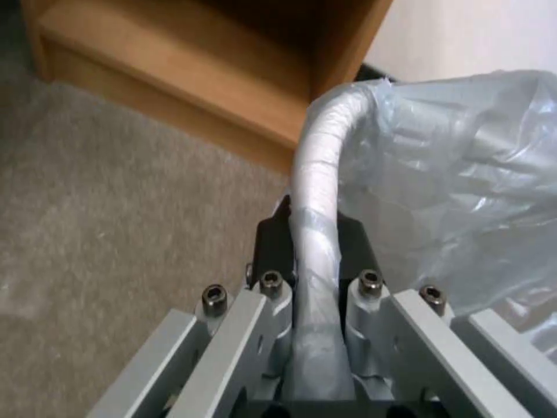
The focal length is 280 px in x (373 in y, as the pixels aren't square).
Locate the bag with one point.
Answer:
(463, 173)

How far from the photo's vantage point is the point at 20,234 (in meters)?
0.295

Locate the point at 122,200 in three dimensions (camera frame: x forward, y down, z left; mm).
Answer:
(351, -8, 194)

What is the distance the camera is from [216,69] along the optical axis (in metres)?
0.430

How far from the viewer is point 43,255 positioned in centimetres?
29.4

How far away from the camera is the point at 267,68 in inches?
18.89

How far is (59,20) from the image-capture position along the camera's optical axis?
35.8 cm

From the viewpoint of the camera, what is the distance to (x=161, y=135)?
16.42 inches

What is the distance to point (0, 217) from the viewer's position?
0.295 metres

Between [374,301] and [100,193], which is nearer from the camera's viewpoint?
[374,301]

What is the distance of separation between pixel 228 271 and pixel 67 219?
19.0 centimetres

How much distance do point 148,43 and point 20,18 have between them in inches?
7.77

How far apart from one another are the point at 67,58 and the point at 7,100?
7.9 cm

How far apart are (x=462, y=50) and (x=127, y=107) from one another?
72.2cm

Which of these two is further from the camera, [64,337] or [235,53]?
[235,53]

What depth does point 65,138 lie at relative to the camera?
35.8 centimetres

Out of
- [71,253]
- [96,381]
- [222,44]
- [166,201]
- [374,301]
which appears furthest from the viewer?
[222,44]

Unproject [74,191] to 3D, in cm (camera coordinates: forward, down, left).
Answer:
(33.4, -1.6, 24.3)
